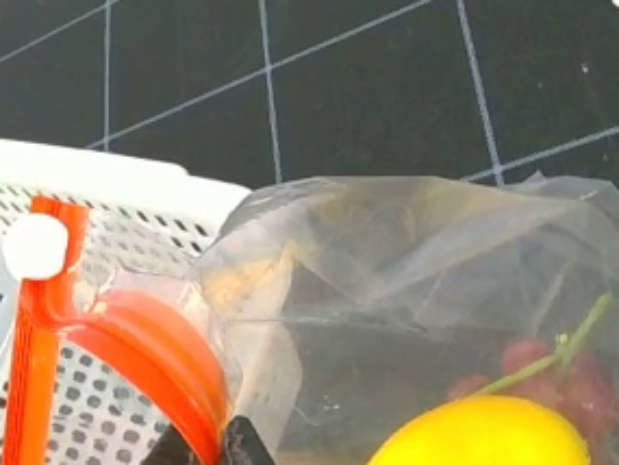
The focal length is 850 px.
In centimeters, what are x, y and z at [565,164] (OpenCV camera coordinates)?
(10.7, -2.8, 37.4)

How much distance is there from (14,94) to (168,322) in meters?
0.489

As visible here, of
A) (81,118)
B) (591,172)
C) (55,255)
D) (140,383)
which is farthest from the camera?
(81,118)

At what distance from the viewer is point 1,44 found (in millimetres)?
599

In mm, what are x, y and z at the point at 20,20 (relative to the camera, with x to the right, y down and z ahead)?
(-203, -148, 600)

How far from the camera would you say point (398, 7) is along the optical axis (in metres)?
0.452

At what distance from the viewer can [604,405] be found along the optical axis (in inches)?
11.48

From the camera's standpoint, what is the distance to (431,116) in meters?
0.414

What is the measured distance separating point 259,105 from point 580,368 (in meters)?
0.234

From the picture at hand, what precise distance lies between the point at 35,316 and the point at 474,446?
136mm

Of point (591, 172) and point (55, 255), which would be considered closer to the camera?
point (55, 255)

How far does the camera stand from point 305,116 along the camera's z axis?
447 mm

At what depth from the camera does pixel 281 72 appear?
469mm

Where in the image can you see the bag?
(485, 255)

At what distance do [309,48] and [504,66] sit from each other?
4.26 inches

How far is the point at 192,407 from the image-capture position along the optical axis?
0.114m

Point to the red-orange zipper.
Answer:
[148, 342]

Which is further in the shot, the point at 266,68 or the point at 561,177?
the point at 266,68

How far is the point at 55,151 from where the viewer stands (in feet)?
1.185
